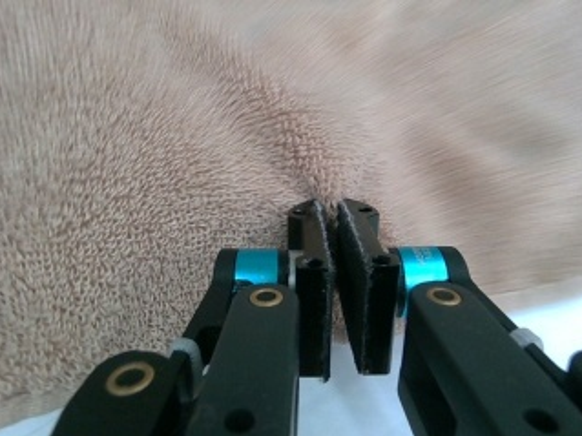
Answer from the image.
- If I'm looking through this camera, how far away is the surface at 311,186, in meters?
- 0.139 meters.
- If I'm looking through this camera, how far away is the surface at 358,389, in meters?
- 0.109 meters.
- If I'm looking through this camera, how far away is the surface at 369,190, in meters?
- 0.139 meters.
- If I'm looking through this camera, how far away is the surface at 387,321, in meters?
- 0.083 meters.
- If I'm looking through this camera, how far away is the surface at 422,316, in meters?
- 0.068 meters.
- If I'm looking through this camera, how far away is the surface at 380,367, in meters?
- 0.085 meters.
